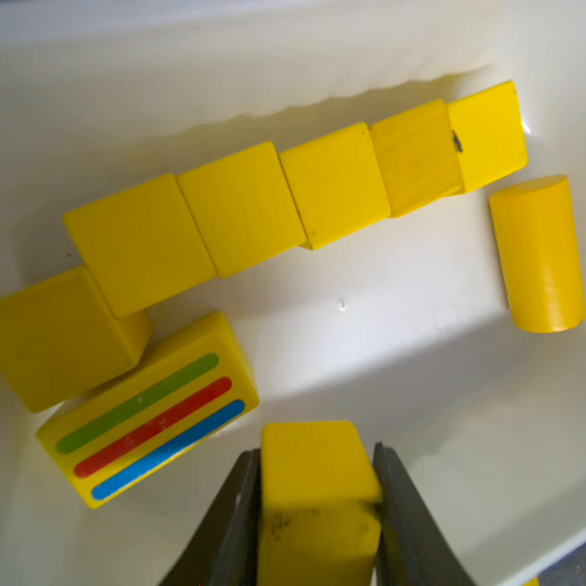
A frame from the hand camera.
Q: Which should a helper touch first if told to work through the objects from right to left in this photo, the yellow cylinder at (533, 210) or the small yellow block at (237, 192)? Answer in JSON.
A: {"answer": "the yellow cylinder"}
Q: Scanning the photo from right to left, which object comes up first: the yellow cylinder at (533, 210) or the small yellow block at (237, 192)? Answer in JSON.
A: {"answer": "the yellow cylinder"}
